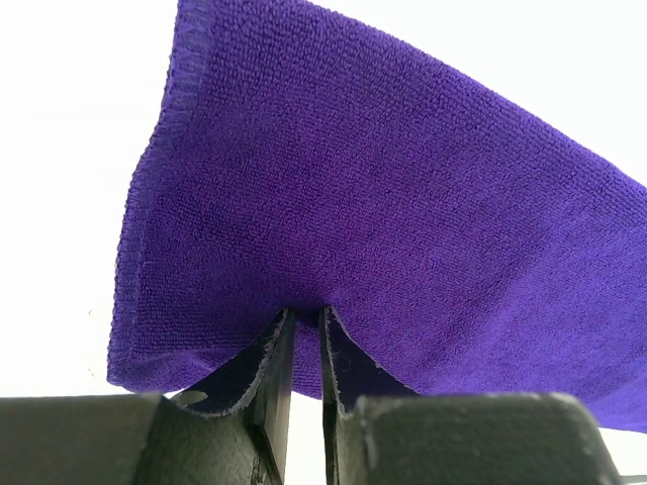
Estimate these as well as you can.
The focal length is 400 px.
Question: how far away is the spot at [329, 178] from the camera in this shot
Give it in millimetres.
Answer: roughly 116 mm

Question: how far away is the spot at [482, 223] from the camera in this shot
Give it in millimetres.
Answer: roughly 144 mm

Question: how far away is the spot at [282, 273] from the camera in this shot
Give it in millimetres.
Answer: roughly 131 mm

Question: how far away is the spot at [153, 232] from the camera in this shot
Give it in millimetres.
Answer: roughly 108 mm

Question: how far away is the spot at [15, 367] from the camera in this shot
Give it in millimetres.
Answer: roughly 135 mm

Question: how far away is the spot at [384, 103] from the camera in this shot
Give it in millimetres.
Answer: roughly 107 mm

